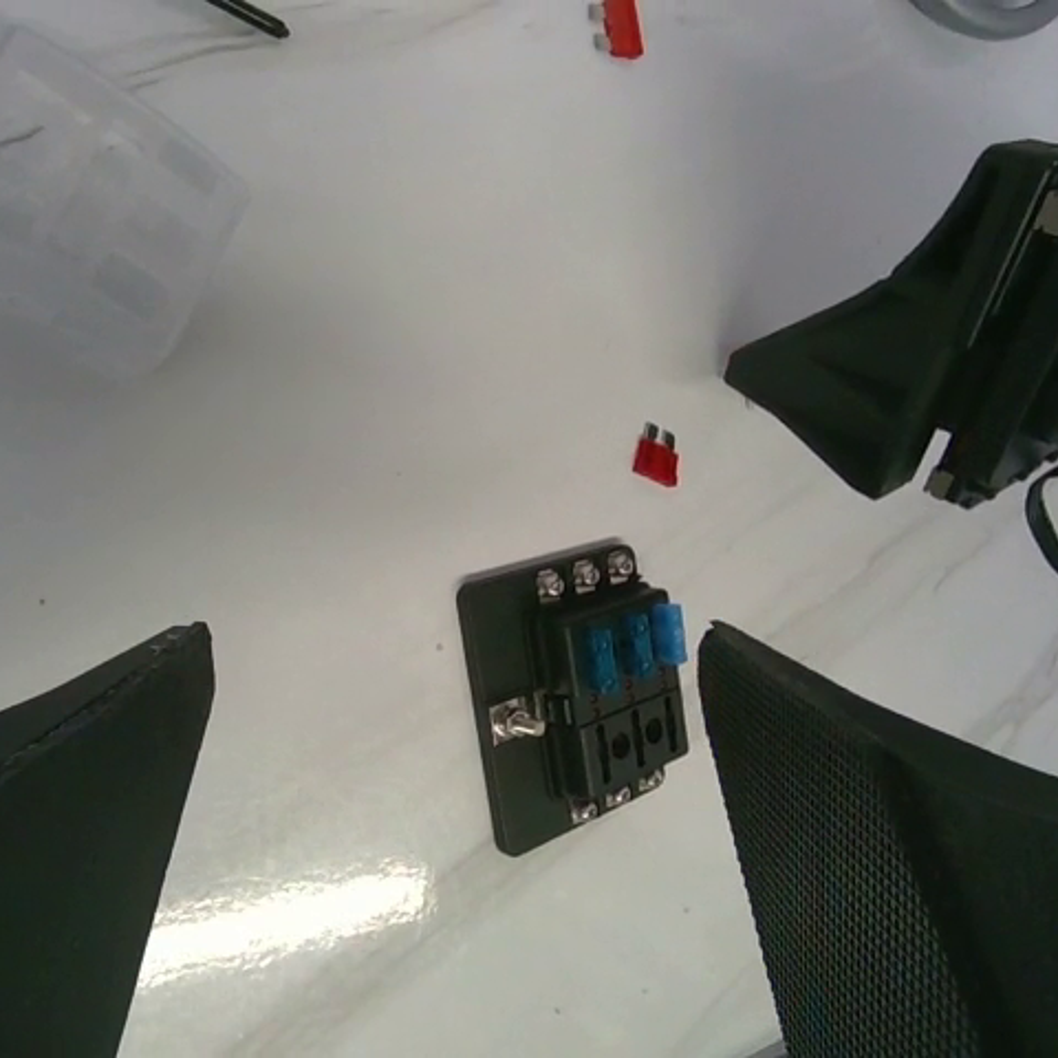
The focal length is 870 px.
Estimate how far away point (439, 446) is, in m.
0.255
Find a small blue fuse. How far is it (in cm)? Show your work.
Location: (602, 682)
Edge pixels: (598, 628), (603, 692)
Span in pixels = √((603 − 598)² + (692 − 628)²) = 64 px
Physical span ≈ 1.9 cm
Depth = focal length × physical span / span in pixels = 870 × 1.9 / 64 = 25.8 cm
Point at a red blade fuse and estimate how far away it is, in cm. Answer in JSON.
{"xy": [622, 45], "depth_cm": 29.5}
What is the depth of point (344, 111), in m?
0.239
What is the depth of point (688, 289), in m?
0.315
